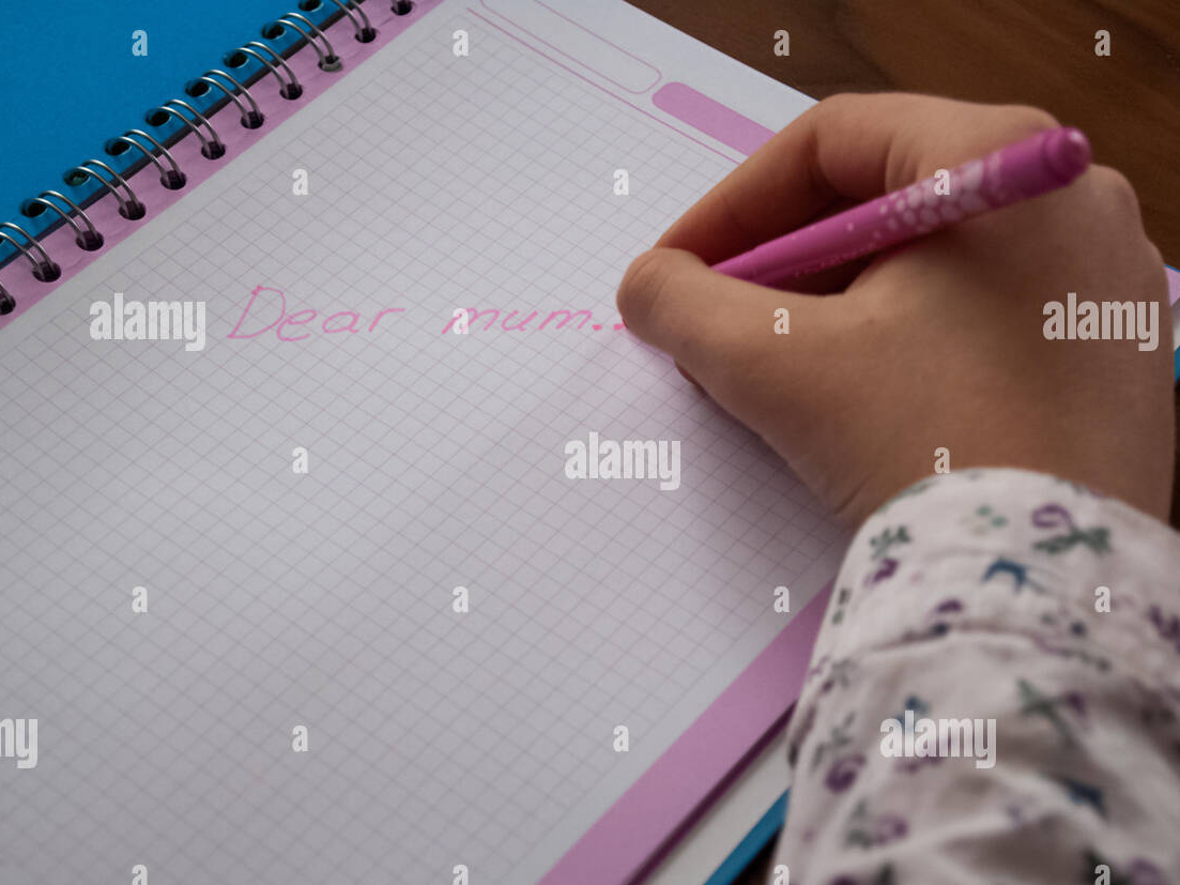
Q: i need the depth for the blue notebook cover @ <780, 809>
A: 32.3 centimetres
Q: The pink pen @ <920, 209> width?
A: 0.8 centimetres
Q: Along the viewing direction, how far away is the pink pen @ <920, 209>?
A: 31.6 centimetres
